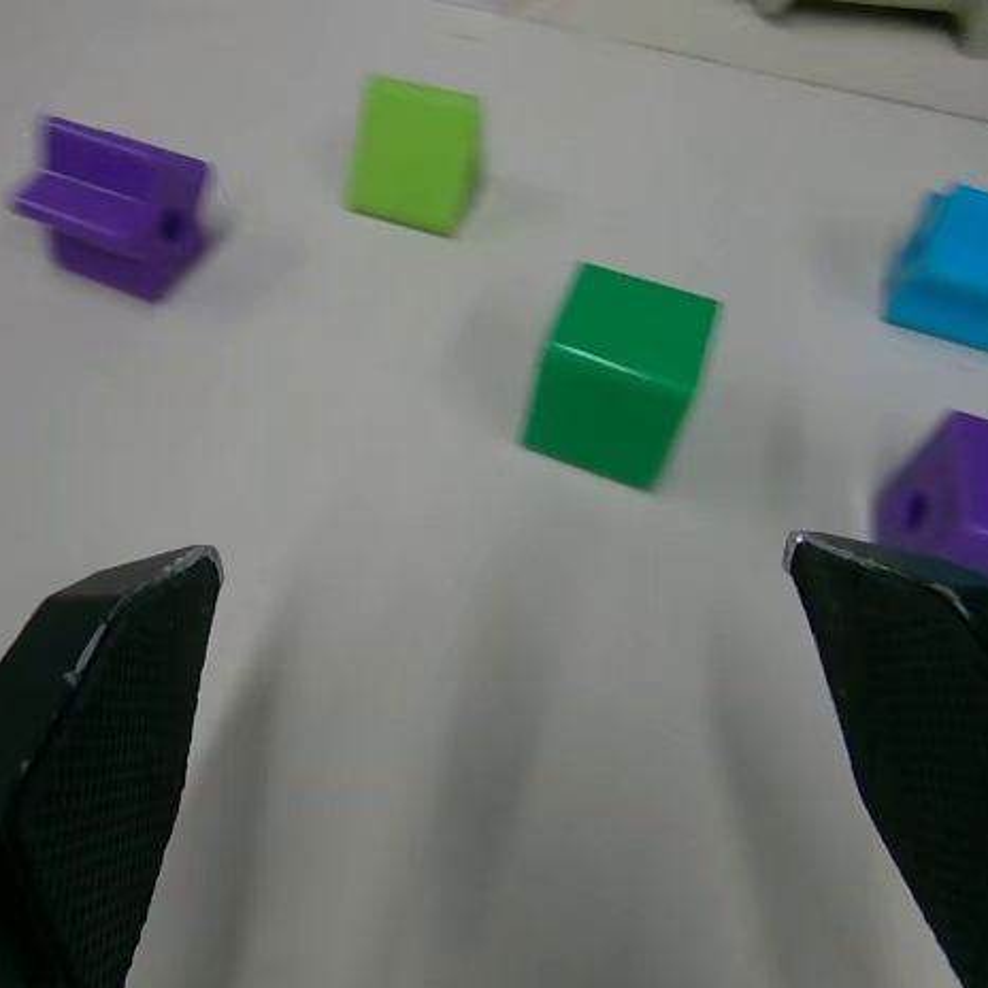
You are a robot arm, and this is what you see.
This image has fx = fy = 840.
(1) Give me the width of the dark green block at pixel (x=620, y=373), please.
a: 0.027 metres b: 0.100 metres c: 0.052 metres
Solution: a
